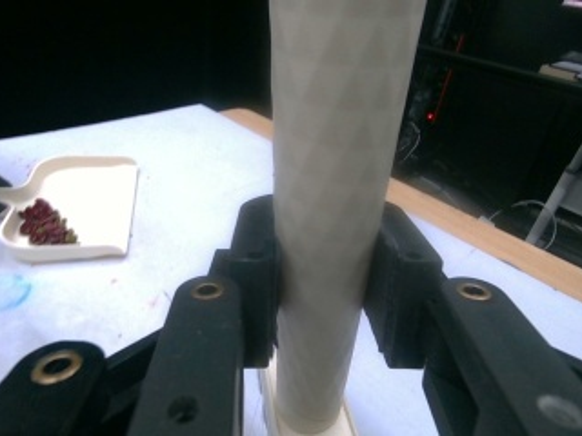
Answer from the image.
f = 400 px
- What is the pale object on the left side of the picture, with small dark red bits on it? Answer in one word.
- Dustpan
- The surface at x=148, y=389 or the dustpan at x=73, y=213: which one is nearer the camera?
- The surface at x=148, y=389.
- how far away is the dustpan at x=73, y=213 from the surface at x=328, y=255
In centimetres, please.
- 38.5 cm.
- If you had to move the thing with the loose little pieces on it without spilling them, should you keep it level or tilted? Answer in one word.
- Level
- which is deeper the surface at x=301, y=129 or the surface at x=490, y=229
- The surface at x=490, y=229.
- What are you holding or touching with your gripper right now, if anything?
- I have a pale, upright cylinder with a faint triangle pattern between my fingers.
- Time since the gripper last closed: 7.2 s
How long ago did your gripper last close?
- My gripper last closed 7.2 seconds ago.
